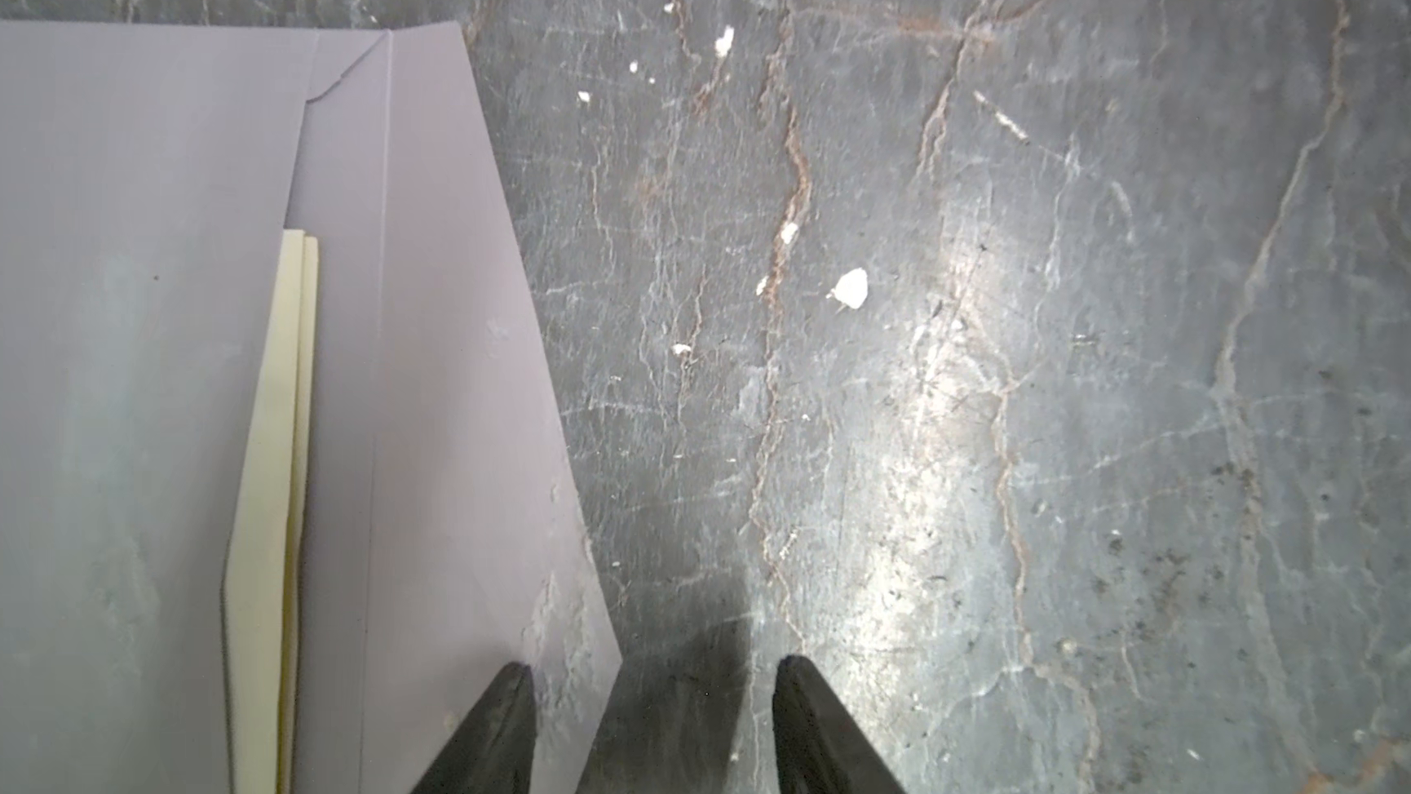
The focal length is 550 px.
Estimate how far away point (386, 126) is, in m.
0.117
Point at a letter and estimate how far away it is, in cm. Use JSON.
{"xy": [271, 516], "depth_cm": 11.4}
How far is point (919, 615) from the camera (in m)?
0.111
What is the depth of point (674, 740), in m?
0.112
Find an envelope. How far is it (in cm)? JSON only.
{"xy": [86, 348], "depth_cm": 11.6}
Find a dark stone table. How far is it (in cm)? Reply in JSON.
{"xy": [1060, 348], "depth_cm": 11.2}
